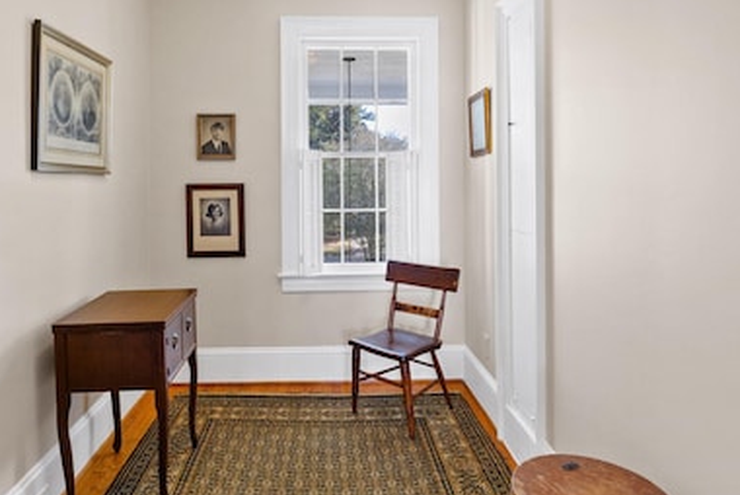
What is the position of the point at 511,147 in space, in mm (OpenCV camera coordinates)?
(724, -522, 2912)

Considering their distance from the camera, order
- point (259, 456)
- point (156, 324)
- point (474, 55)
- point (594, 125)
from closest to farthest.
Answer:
point (594, 125), point (156, 324), point (259, 456), point (474, 55)

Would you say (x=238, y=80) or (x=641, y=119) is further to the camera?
(x=238, y=80)

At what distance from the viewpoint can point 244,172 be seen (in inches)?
150

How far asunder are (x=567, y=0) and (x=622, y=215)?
0.90 m

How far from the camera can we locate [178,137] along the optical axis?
12.3 ft

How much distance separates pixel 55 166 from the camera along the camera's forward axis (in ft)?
7.89

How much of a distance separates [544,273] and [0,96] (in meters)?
2.20

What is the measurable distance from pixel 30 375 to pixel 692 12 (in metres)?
2.59

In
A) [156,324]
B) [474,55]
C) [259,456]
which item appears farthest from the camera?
[474,55]

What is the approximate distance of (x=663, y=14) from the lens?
5.08 feet

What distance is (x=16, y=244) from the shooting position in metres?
2.16

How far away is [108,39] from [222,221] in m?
1.32

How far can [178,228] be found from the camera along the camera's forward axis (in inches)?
150

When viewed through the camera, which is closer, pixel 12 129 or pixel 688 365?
pixel 688 365

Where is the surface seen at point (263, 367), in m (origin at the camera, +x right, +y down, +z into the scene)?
(-0.70, 0.77, 3.93)

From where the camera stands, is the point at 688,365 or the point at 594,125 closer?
the point at 688,365

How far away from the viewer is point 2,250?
81.6 inches

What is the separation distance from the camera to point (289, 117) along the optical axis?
3776mm

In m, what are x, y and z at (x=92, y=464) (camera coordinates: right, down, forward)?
(-1.32, 1.01, 2.87)

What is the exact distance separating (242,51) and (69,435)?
244cm

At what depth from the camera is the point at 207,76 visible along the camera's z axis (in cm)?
372

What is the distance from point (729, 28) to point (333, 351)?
3108mm
